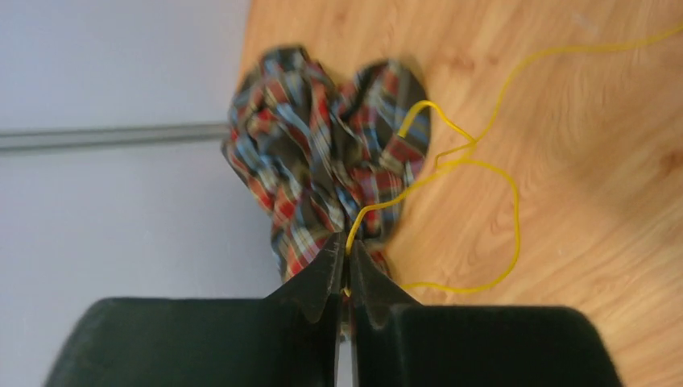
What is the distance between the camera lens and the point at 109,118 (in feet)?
1.914

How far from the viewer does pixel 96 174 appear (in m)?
0.539

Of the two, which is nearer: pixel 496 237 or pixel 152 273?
pixel 496 237

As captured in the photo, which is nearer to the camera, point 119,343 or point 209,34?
point 119,343

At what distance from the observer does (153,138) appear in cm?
62.5

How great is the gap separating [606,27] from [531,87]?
0.183 ft

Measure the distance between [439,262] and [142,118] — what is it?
0.566 m

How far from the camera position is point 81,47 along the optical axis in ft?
1.629

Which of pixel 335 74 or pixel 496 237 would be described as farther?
pixel 335 74

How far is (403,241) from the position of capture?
0.399 meters

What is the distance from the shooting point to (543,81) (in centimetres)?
25.8

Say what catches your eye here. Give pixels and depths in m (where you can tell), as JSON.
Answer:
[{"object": "single yellow cable", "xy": [517, 221]}, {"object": "crumpled plaid shirt", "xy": [306, 160], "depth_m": 0.418}, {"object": "worktop", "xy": [613, 160], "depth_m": 0.234}]

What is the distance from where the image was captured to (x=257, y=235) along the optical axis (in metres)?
0.555

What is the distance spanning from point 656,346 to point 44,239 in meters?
0.634

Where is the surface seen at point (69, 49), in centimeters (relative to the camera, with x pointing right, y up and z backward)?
(-39.7, 21.0, -49.1)

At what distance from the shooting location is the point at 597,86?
0.233 metres

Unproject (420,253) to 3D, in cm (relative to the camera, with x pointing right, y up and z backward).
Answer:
(8.0, -6.2, -38.2)

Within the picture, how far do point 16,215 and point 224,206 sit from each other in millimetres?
262
